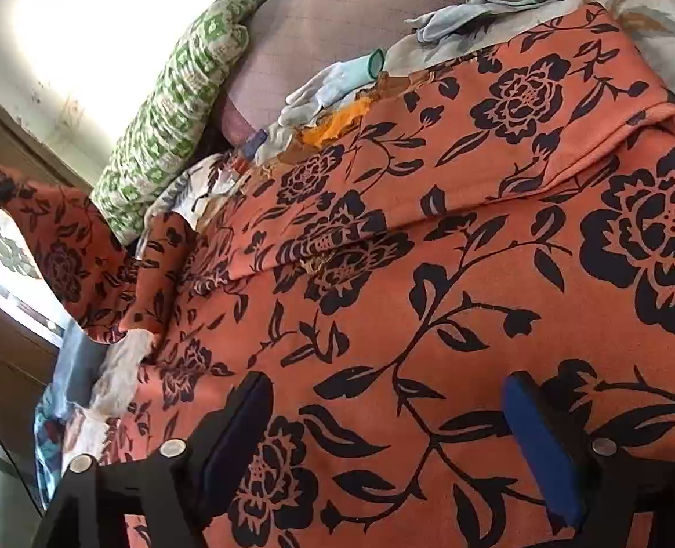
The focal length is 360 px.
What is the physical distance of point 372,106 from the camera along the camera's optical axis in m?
0.296

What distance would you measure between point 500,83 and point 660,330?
0.191 metres

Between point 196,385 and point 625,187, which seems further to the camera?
point 196,385

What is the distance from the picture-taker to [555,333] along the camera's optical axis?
10.5 cm

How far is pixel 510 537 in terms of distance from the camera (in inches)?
3.00

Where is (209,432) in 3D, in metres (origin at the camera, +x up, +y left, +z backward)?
(-0.040, 0.034, -0.081)

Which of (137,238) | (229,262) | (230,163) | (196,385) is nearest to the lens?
(196,385)

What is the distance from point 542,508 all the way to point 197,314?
0.313 metres

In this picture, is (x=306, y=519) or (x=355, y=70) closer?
(x=306, y=519)

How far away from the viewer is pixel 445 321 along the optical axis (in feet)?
0.452

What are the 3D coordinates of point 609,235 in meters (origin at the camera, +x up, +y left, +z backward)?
(0.015, -0.102, -0.106)

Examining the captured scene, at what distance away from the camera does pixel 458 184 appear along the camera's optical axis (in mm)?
177

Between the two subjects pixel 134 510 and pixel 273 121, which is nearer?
pixel 134 510

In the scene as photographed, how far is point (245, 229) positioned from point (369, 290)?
185 mm

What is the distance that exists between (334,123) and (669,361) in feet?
1.148

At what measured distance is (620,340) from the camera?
8.6 cm

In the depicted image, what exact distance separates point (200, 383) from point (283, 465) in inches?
4.59

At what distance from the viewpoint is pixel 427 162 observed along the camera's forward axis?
0.676ft

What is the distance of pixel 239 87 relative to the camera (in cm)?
53.9

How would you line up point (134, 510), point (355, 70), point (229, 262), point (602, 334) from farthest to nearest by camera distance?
point (355, 70)
point (229, 262)
point (602, 334)
point (134, 510)

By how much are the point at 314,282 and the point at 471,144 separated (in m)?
0.127

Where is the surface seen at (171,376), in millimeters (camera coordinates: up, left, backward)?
(-84, 142, -269)

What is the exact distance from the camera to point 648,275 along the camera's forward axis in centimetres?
8.8
